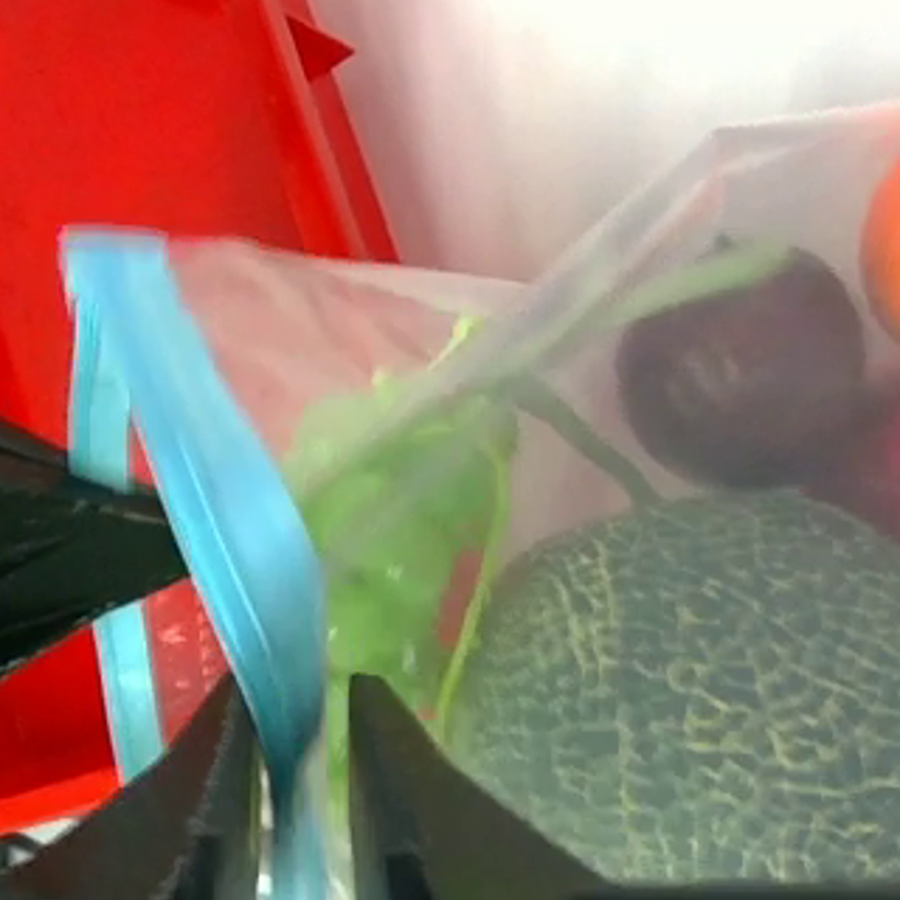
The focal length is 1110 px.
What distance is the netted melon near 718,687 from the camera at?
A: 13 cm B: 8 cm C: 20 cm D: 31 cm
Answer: C: 20 cm
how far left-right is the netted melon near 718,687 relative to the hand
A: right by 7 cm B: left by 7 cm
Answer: A: right by 7 cm
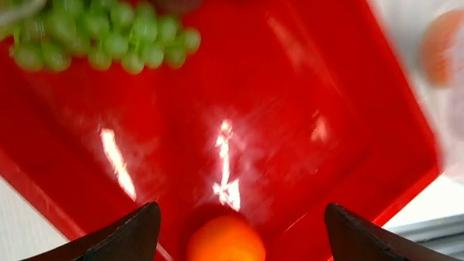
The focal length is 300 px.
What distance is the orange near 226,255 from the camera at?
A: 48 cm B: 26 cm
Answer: B: 26 cm
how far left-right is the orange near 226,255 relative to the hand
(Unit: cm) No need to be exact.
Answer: Left by 2 cm
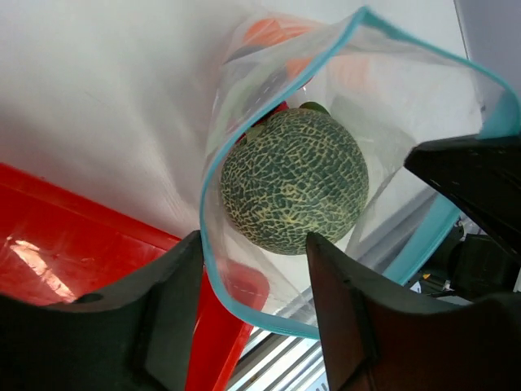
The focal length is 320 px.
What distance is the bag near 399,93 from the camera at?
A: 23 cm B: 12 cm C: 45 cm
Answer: C: 45 cm
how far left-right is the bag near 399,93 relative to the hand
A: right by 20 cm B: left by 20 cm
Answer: A: right by 20 cm
